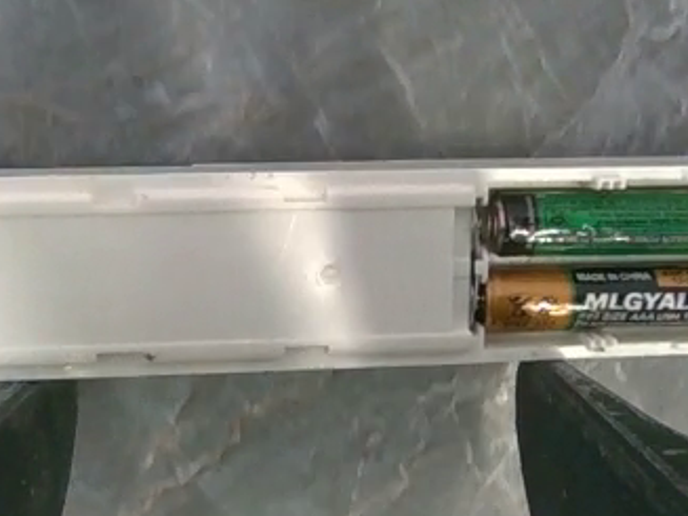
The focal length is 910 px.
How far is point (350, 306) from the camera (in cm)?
12.9
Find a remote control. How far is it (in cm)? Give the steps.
Position in the image: (156, 272)
Endpoints: (332, 165), (340, 367)
Size in pixels = √((340 - 332)² + (367 - 165)²) = 202 px
Real size ≈ 2.9 cm
Depth = focal length · real size / size in pixels = 910 · 2.9 / 202 = 13.1 cm
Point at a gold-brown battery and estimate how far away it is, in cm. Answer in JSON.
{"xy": [619, 298], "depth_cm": 13.4}
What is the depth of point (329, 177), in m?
0.126
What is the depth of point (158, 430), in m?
0.156
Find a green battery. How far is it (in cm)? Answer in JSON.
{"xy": [630, 215], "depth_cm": 13.2}
